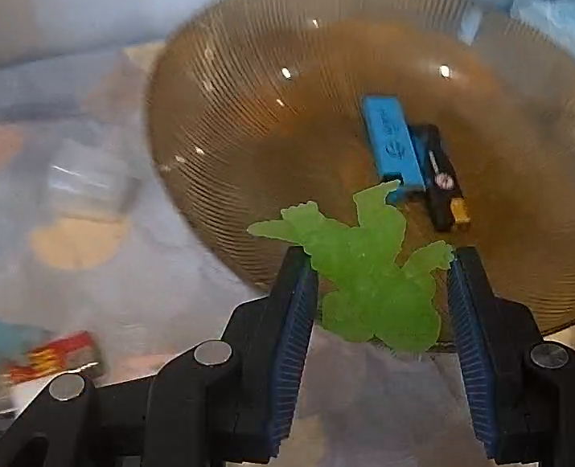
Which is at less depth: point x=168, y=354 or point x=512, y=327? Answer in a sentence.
It looks like point x=512, y=327 is nearer.

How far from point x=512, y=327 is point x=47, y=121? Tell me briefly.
About 11.2 inches apart.

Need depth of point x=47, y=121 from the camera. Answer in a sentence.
I'd estimate 11.0 inches.

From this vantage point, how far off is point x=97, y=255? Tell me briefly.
Close to 9.8 inches.

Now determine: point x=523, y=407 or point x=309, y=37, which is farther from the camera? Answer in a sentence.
Point x=309, y=37 is further away.

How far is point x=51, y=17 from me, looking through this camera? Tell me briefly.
12.6 inches or so.

